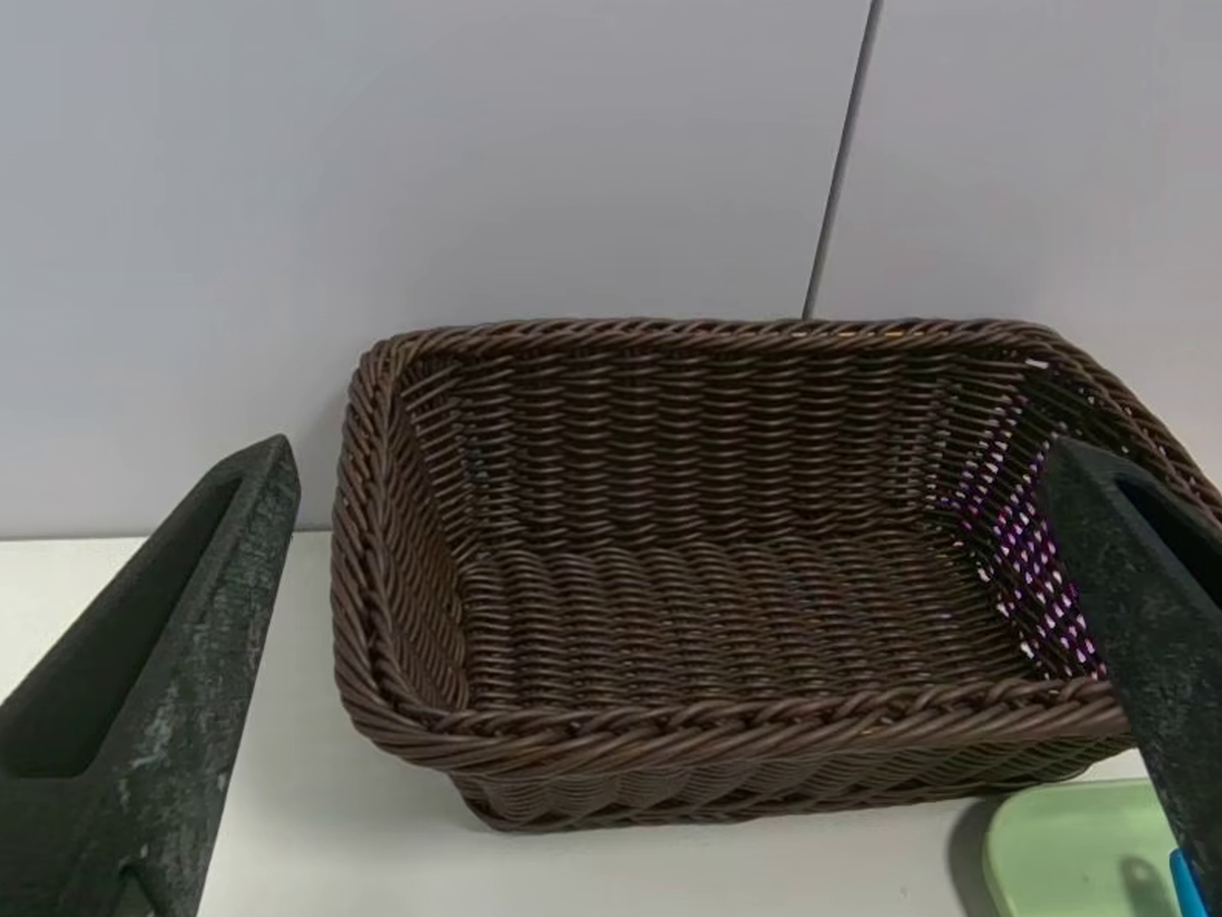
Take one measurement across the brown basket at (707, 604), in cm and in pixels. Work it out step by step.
Actual span: about 18.9 cm
Edge pixels: (803, 323), (803, 811)
Span in pixels = 811 - 323 = 488 px
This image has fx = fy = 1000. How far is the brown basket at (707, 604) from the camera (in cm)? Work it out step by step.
Distance from the camera = focal length * actual span / span in pixels = 1000 * 18.9 / 488 = 38.7 cm
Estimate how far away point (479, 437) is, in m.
0.411
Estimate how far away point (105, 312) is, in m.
0.385
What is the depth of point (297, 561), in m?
0.445
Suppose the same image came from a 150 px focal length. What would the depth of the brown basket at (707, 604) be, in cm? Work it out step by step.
Distance from the camera = focal length * actual span / span in pixels = 150 * 18.9 / 488 = 5.8 cm
